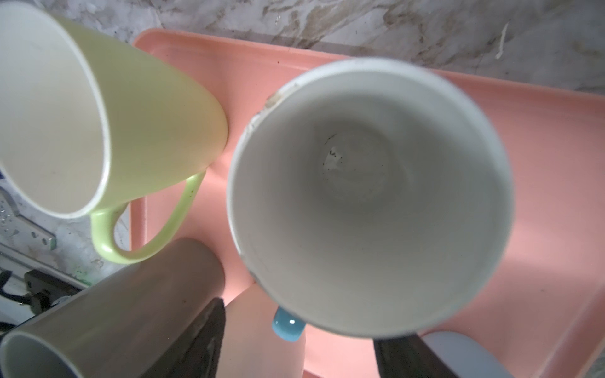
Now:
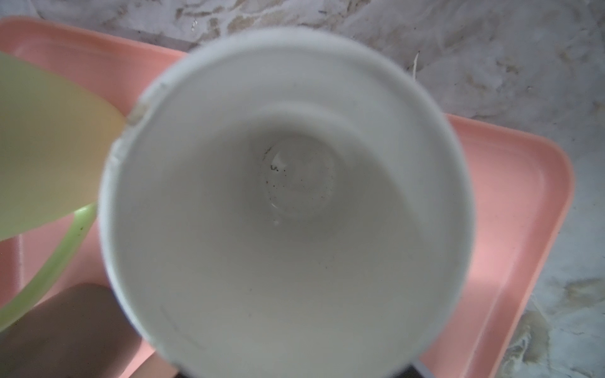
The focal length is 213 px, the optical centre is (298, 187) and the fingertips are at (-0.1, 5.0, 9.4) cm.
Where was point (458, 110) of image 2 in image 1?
[557, 83]
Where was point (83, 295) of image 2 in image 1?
[186, 245]
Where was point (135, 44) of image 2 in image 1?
[232, 41]
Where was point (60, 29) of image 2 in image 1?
[179, 35]
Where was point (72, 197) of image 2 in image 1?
[188, 166]
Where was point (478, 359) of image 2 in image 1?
[560, 360]
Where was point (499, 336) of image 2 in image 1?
[591, 342]
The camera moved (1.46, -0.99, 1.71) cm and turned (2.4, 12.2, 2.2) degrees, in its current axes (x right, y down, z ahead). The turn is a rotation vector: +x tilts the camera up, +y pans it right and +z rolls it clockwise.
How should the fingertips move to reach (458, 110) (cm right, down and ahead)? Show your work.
Same point in image 1: (557, 83)
Lens distortion: small
Without the rotation = (557, 83) rotated by (-2.4, -12.2, -2.2) degrees = (461, 105)
Parallax in y = 105 - 110 = -5 px, too small to triangulate
Depth by eye ~ 13.9 cm
Right of the camera ~ 10.5 cm
Down from the camera ~ -4.7 cm
From the fingertips = (right, down, depth) - fingertips = (10.5, -4.7, 13.9) - (-0.1, 5.0, 9.4) = (10.6, -9.7, 4.5) cm
Would the fingertips close on that exact spot? no
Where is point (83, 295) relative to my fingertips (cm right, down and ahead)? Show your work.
Same point in image 1: (186, 245)
Lens distortion: small
Without the rotation = (186, 245) rotated by (-2.4, -12.2, -2.2) degrees = (120, 271)
Parallax in x = 120 - 83 = 37 px
Pixels from centre = 120 - 298 = -178 px
Depth = (focal length * move right - pixels from centre * move ahead) / parallax = (213 * 1.46 - (-178) * 1.71) / 37 = (310.98 - (-304.38)) / 37 = 615.36 / 37 = 16.6 cm
Right of the camera ~ -16.8 cm
Down from the camera ~ 8.0 cm
From the fingertips = (right, down, depth) - fingertips = (-16.8, 8.0, 16.6) - (-0.1, 5.0, 9.4) = (-16.7, 3.0, 7.2) cm
Would the fingertips close on that exact spot? no
